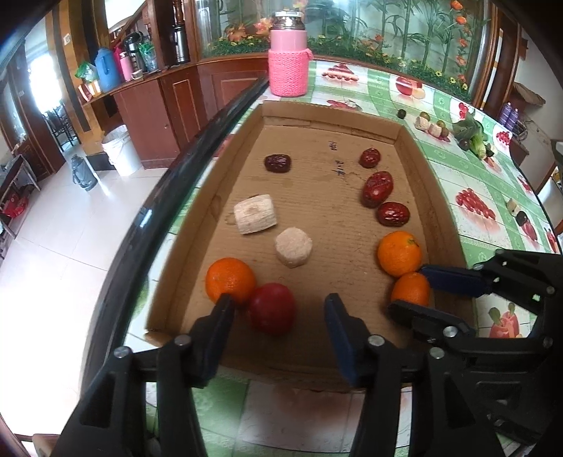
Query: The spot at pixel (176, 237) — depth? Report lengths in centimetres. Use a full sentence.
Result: The distance from the camera to the spot at pixel (176, 237) is 13.0 cm.
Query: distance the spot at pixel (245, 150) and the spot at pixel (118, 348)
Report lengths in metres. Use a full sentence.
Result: The actual distance between the spot at pixel (245, 150) and the spot at pixel (118, 348) is close to 0.220 m.
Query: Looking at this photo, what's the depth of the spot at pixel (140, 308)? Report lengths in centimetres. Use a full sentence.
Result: In this image, the depth of the spot at pixel (140, 308) is roughly 13.8 cm.
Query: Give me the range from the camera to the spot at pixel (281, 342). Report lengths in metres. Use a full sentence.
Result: Seen from the camera, the spot at pixel (281, 342) lies at a depth of 0.127 m.
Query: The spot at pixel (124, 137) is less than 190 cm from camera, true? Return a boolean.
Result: true
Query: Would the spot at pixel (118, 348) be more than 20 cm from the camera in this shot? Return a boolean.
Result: false
